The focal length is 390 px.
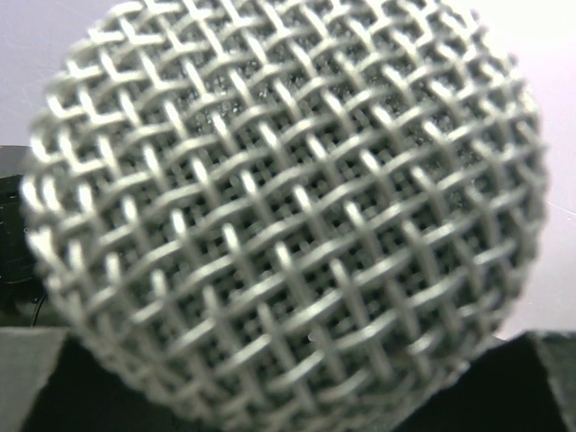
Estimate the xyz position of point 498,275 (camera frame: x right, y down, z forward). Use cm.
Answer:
(3.1, 0.9, 5.5)

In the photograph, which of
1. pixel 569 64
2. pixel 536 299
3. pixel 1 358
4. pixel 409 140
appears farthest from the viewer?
pixel 536 299

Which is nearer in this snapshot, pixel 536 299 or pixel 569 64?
pixel 569 64

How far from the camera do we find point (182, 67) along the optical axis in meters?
0.061

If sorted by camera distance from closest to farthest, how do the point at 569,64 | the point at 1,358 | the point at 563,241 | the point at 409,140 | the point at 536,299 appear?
the point at 1,358 < the point at 409,140 < the point at 569,64 < the point at 563,241 < the point at 536,299

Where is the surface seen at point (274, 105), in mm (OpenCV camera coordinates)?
(-2, -16, 57)

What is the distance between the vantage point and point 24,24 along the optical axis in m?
0.589

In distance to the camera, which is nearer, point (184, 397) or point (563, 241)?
point (184, 397)

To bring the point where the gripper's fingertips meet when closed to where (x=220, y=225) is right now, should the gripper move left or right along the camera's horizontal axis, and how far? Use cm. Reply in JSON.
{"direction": "left", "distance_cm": 1.8}

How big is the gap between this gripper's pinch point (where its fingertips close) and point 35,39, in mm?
661

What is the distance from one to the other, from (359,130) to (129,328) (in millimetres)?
42

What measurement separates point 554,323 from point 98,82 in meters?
0.696

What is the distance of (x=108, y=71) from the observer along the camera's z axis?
63 millimetres

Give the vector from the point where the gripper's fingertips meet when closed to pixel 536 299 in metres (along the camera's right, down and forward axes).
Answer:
(0.382, 0.113, 0.432)

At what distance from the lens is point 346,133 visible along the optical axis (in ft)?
0.185

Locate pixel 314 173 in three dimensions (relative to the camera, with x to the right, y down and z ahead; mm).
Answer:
(4, -6, 56)

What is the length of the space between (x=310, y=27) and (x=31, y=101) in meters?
0.728

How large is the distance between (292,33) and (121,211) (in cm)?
3.7

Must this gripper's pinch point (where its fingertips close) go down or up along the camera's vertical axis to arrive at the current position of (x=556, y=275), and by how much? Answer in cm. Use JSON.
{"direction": "down", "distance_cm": 7.3}

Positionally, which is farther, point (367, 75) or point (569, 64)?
point (569, 64)

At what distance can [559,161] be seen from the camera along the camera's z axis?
534 millimetres

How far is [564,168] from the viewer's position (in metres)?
0.531

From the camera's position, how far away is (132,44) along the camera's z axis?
6.4cm

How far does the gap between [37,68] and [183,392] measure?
0.726 meters

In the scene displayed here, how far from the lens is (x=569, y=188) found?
0.531m

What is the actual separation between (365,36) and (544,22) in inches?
24.71

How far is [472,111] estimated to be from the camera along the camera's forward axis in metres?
0.055
